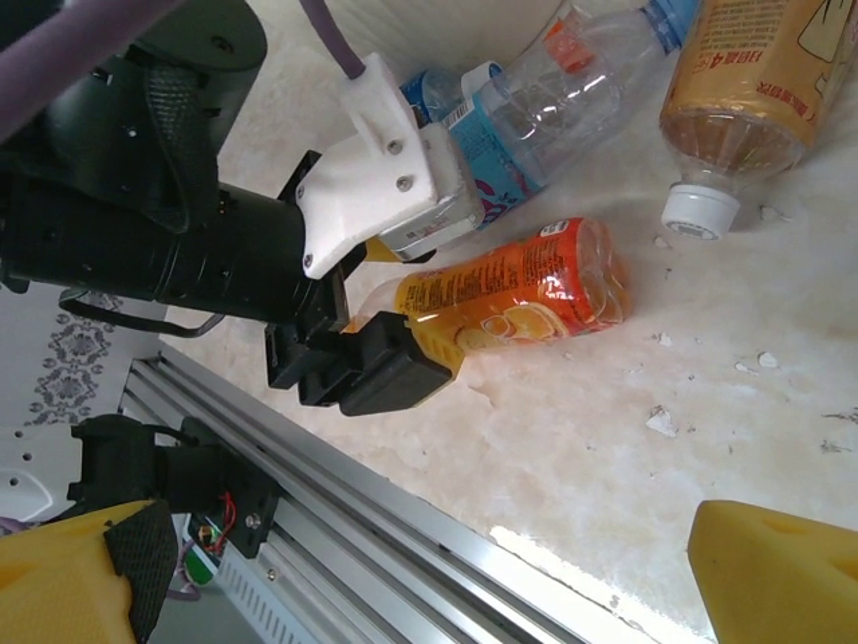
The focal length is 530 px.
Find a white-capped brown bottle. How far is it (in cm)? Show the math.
Pixel: (738, 94)
Endpoints: (670, 81), (817, 135)
Apparent size = sqrt((817 - 670)^2 + (135 - 81)^2) = 157 px
Real size: about 6.6 cm
Distance = focal length * real size / apparent size = 530 * 6.6 / 157 = 22.3 cm
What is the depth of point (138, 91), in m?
0.14
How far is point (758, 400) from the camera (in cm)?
24.3
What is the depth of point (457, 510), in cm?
33.9
